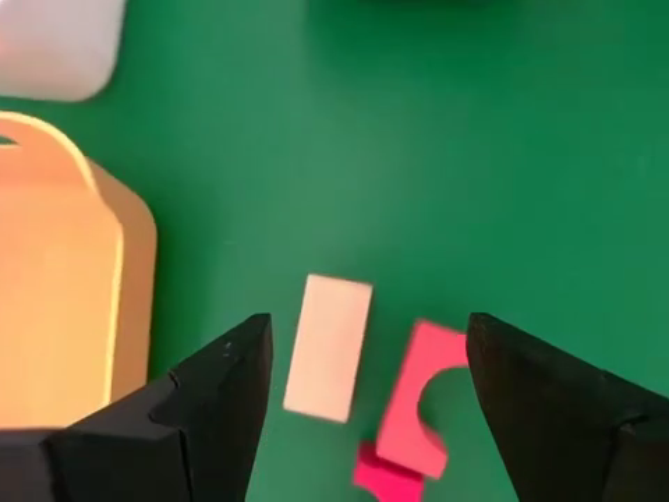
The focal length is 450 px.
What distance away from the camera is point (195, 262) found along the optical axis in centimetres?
23.7

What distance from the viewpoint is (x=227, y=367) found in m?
0.07

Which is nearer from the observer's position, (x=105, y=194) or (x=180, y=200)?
(x=105, y=194)

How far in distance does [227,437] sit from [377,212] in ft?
0.57

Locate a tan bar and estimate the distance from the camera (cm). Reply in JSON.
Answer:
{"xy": [328, 346], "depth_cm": 21.1}

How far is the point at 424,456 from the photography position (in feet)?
0.68

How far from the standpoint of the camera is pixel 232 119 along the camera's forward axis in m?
0.24

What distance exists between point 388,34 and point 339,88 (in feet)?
0.13

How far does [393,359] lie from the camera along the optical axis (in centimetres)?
22.2

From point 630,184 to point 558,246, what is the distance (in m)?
0.05

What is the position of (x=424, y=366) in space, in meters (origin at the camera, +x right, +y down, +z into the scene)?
(0.042, 0.053, 0.208)

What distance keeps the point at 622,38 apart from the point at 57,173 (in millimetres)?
285

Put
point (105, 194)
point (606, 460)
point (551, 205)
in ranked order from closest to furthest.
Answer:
point (606, 460) < point (105, 194) < point (551, 205)

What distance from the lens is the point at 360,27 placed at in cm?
24.0

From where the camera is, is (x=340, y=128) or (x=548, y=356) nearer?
(x=548, y=356)

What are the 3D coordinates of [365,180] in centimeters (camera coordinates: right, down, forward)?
(1.6, -3.6, 23.3)

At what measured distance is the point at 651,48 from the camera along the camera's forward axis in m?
0.22

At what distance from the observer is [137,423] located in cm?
5.7
